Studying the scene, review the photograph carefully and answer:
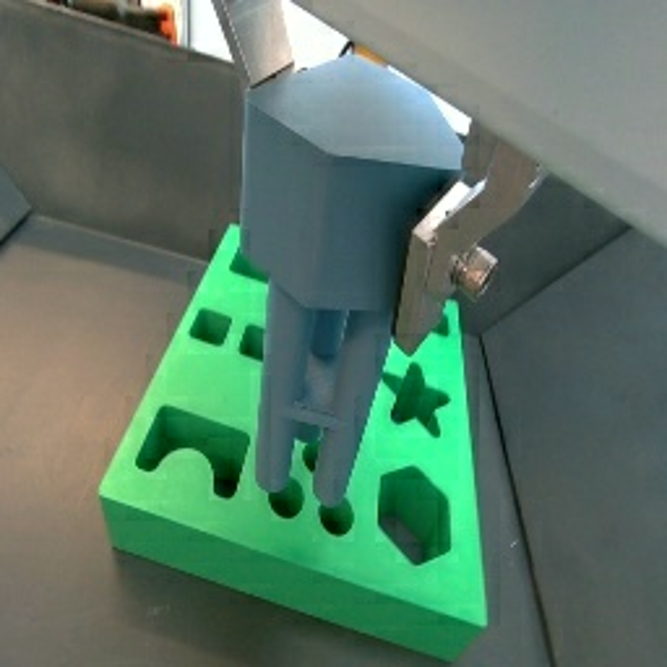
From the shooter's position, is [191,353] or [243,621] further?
[191,353]

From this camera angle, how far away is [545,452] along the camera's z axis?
34.3 cm

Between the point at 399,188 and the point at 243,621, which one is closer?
the point at 399,188

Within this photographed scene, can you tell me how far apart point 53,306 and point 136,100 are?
16.3 cm

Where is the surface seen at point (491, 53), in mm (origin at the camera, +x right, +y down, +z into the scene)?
(28, -36, 68)

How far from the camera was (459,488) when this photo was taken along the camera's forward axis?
0.915ft

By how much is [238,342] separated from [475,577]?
20.2 cm

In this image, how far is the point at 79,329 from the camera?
0.353 meters

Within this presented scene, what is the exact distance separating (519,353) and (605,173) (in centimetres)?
37.7

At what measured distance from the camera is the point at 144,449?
25.4 cm

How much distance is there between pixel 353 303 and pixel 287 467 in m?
0.089

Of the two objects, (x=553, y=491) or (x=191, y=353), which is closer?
(x=191, y=353)

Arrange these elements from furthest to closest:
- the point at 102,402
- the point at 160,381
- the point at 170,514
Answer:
the point at 102,402 → the point at 160,381 → the point at 170,514

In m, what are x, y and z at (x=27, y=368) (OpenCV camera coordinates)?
(-0.238, 0.021, 0.321)

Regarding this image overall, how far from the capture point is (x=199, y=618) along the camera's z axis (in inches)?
9.77

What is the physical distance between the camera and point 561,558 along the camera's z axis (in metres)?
0.297

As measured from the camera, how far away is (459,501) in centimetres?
27.3

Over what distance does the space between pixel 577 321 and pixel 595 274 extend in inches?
1.79

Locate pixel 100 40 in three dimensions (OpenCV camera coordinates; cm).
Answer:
(-20.5, -20.0, 36.6)

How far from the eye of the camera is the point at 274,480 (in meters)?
0.203

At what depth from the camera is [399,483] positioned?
0.942 feet

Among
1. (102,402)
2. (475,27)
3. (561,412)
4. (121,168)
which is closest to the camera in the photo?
(475,27)

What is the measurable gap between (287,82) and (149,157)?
31.8cm
